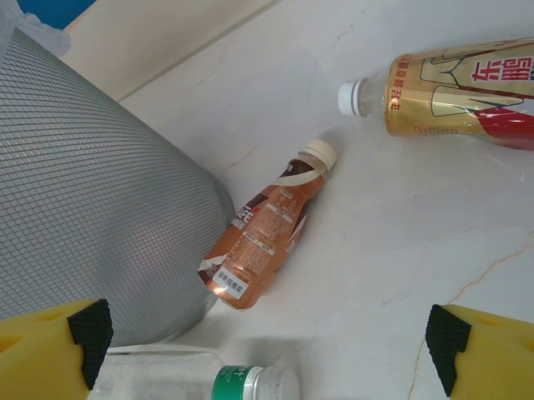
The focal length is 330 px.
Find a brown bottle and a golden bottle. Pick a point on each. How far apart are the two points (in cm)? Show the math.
Brown bottle: pixel (242, 264), depth ≈ 26.3 cm
Golden bottle: pixel (473, 91), depth ≈ 21.0 cm
Difference across the image ≈ 19.6 cm
Depth difference = 26.3 - 21.0 = 5.3 cm
Distance = √(difference across the image² + depth difference²) = √(19.6² + 5.3²) = 20.3 cm
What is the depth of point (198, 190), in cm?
31.2
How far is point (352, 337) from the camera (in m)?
0.254
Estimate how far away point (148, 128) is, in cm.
29.1
